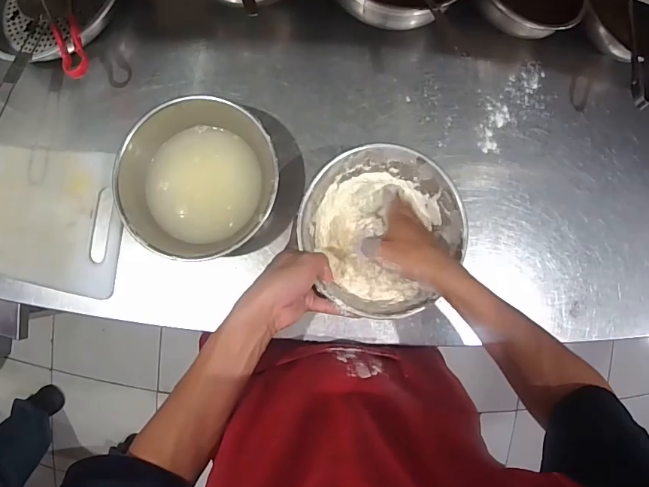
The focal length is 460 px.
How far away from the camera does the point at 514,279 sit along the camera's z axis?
23.36 inches

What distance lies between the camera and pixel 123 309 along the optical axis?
60.6 cm

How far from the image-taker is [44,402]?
128.1 cm

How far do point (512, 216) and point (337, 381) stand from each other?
33.9 centimetres

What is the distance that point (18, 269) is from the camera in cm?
55.2

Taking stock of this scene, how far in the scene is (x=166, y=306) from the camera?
0.65 metres

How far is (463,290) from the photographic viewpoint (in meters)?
0.44

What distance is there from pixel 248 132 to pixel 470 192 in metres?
0.30

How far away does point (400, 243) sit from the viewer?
1.529 ft

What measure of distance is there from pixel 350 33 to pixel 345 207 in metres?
0.26

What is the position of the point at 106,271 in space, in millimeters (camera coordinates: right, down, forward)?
(-286, 41, 564)

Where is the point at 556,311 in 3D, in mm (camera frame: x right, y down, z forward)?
(330, 99, 591)

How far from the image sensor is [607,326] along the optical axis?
59.2 centimetres

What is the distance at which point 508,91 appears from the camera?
0.61m

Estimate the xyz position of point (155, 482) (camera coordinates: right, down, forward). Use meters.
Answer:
(-0.149, 0.224, 0.366)

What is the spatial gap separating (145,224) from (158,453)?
0.932 ft
